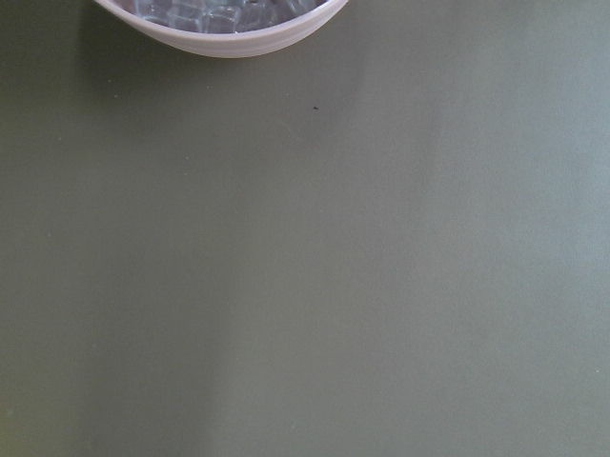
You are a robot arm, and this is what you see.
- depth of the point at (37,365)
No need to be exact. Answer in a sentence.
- Its depth is about 313 millimetres.
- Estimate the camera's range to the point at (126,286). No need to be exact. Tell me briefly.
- Maybe 317 millimetres.
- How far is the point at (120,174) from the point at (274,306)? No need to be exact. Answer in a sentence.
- They're about 147 millimetres apart.
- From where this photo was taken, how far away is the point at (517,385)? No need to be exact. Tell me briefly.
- Depth: 326 millimetres.
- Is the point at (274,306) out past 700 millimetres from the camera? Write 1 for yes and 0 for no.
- 0
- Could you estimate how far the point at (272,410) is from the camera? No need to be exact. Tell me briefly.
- Around 318 millimetres.
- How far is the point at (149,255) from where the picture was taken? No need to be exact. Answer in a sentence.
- The point at (149,255) sits about 318 millimetres away.
